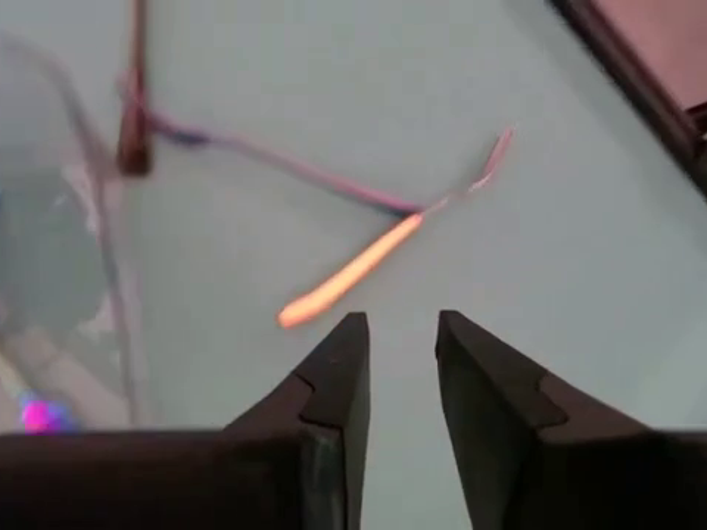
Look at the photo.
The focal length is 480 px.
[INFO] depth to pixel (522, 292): 34.5 centimetres
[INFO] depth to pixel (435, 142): 33.3 centimetres
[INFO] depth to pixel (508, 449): 6.7 centimetres
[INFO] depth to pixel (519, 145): 34.6 centimetres
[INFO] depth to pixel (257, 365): 30.7 centimetres
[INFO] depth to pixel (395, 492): 32.5 centimetres
